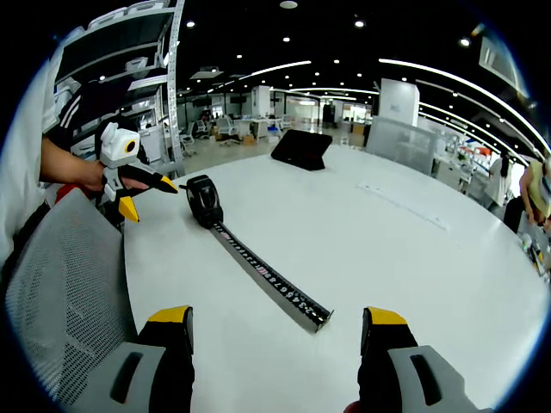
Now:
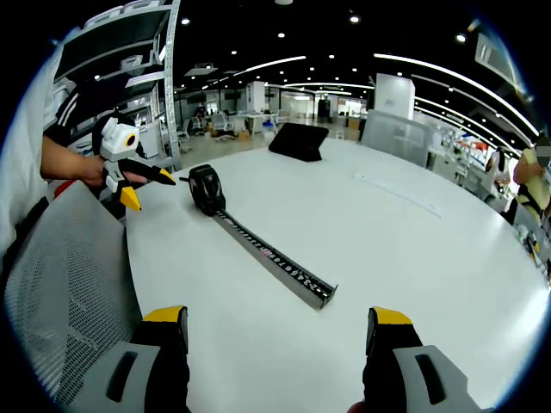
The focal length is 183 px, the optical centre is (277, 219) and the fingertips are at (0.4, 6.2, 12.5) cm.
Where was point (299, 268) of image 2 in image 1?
[295, 289]
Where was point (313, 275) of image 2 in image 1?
[309, 298]
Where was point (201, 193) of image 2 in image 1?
[198, 205]
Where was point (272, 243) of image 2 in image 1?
[267, 261]
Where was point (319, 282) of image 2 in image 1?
[315, 305]
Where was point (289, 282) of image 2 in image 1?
[284, 304]
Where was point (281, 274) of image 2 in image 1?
[276, 296]
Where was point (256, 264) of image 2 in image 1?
[251, 283]
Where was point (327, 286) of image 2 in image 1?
[322, 310]
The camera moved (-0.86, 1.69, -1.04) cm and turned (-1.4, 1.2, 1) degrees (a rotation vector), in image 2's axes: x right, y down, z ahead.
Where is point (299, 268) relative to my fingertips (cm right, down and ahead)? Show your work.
In image 1: (295, 289)
Lens distortion: too large to triangulate
Depth by eye ≈ 21.1 cm
Right of the camera ≈ 2.5 cm
Down from the camera ≈ 5.8 cm
Offset = (right, down, depth) - fingertips = (2.5, 5.8, 21.1) - (0.4, 6.2, 12.5) = (2.1, -0.4, 8.6) cm
Is that point where the fingertips would close? no
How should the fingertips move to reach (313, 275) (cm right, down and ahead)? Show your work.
In image 1: (309, 298)
Lens distortion: too large to triangulate
Depth by eye ≈ 19.9 cm
Right of the camera ≈ 4.1 cm
Down from the camera ≈ 6.5 cm
Offset = (right, down, depth) - fingertips = (4.1, 6.5, 19.9) - (0.4, 6.2, 12.5) = (3.7, 0.3, 7.4) cm
Is that point where the fingertips would close? no
